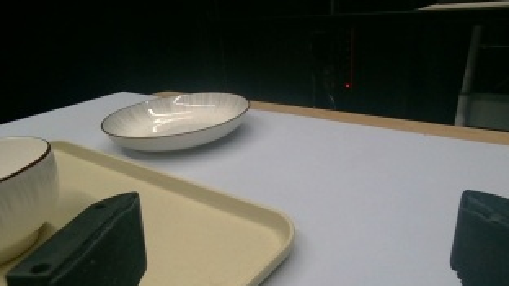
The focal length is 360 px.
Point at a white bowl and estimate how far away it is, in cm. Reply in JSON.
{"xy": [177, 123], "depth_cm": 48.3}
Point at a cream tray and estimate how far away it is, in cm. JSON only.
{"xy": [217, 237], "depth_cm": 24.8}
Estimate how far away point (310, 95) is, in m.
1.799
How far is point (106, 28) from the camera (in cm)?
100.2
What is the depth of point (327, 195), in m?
0.294
